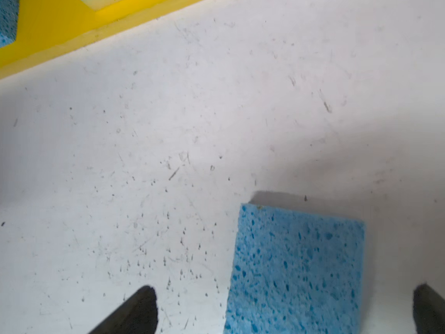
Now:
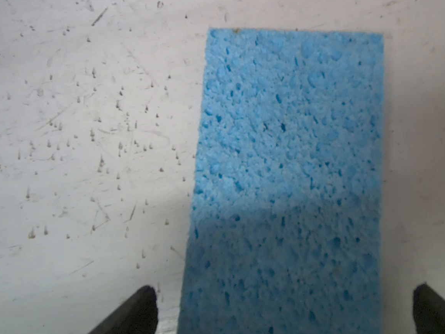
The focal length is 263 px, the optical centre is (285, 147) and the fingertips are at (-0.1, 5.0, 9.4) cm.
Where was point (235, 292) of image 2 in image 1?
out of view
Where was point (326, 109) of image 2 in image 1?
[319, 278]
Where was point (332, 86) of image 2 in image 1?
[324, 260]
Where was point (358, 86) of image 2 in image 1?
[343, 262]
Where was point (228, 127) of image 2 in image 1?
[250, 281]
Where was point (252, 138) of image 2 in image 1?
[266, 292]
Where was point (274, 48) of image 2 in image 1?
[285, 223]
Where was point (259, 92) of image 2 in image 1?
[272, 257]
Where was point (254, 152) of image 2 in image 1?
[266, 303]
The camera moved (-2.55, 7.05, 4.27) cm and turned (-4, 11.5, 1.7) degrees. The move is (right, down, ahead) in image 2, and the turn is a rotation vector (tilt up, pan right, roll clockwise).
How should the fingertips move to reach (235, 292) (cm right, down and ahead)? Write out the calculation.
In image 1: out of view, so can't triangulate
Depth by eye ≈ 9.8 cm
Right of the camera ≈ -1.9 cm
Down from the camera ≈ 5.1 cm
Offset = (right, down, depth) − fingertips = (-1.9, 5.1, 9.8) − (-0.1, 5.0, 9.4) = (-1.8, 0.1, 0.4) cm
Between the fingers? yes
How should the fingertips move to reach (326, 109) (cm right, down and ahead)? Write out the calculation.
In image 1: (319, 278)
Lens distortion: small, but non-square pixels can throw off triangulation
Depth by eye ≈ 10.5 cm
Right of the camera = (x − centre x) × depth ÷ focal length = (326 − 285) × 10.5 ÷ 263 = 1.6 cm
Down from the camera = (y − centre y) × depth ÷ focal length = (109 − 147) × 10.5 ÷ 263 = -1.5 cm
Offset = (right, down, depth) − fingertips = (1.6, -1.5, 10.5) − (-0.1, 5.0, 9.4) = (1.7, -6.5, 1.1) cm
Between the fingers? no
